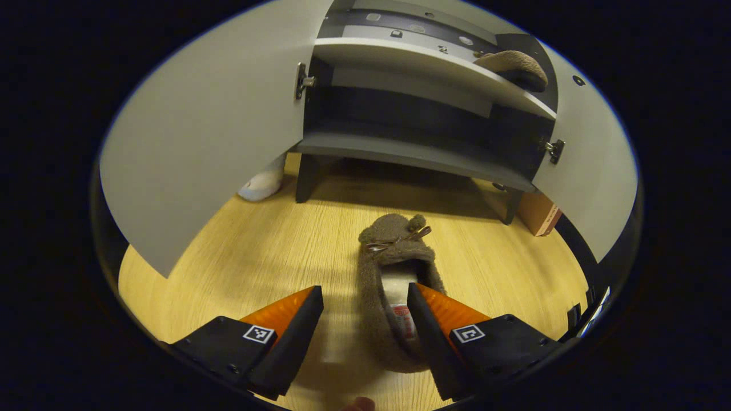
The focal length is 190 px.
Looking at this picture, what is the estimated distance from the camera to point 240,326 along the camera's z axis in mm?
61

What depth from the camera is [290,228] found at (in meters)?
0.285

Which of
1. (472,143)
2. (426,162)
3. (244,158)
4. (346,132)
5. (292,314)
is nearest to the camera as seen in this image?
(292,314)

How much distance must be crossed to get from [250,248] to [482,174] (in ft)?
1.331

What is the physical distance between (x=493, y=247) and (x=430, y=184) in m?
0.245

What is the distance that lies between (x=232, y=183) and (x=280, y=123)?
103 mm

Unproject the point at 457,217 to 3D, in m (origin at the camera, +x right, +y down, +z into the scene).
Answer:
(0.203, 0.019, 0.361)

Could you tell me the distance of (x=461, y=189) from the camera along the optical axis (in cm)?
46.1

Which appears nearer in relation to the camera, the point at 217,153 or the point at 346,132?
the point at 217,153

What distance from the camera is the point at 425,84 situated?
38.0 cm

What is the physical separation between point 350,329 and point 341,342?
0.024 metres

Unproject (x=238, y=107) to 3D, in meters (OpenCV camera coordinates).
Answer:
(-0.101, -0.093, 0.099)

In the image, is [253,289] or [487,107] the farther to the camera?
[487,107]

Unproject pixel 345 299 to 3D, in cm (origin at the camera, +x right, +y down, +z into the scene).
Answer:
(-2.3, 12.9, 20.2)

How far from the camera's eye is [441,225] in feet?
1.099

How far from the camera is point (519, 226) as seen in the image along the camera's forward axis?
353mm

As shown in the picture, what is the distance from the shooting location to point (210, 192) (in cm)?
10.3

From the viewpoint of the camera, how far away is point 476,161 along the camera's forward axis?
308 millimetres

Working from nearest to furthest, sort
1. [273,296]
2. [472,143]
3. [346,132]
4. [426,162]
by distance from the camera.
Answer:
1. [273,296]
2. [426,162]
3. [346,132]
4. [472,143]

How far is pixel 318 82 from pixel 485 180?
375mm

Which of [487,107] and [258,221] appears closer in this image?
[258,221]

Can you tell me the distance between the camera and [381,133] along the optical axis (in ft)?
1.207

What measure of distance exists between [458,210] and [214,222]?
20.37 inches
